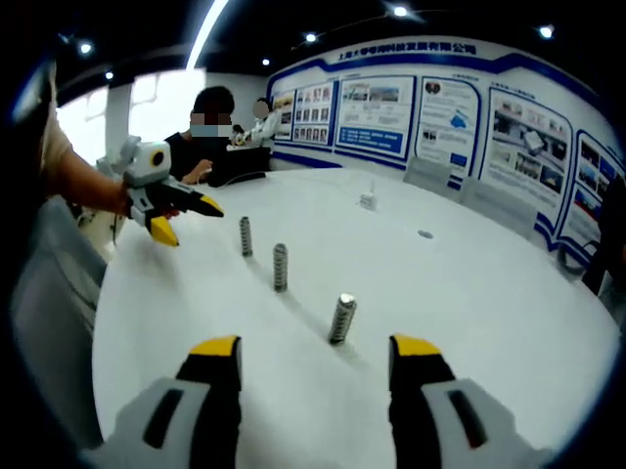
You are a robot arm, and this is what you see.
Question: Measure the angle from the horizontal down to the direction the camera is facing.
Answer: 27°

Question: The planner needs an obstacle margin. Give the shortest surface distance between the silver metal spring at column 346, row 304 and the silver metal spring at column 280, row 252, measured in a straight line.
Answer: 3.2in

